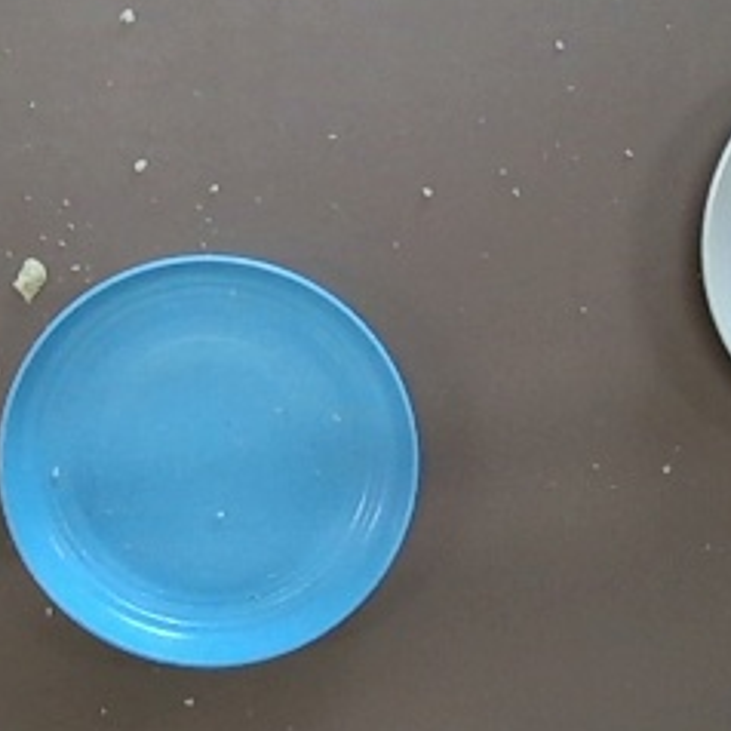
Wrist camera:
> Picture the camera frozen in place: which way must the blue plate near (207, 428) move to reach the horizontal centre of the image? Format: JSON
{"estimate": "right"}
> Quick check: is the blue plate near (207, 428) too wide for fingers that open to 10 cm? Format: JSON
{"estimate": true}
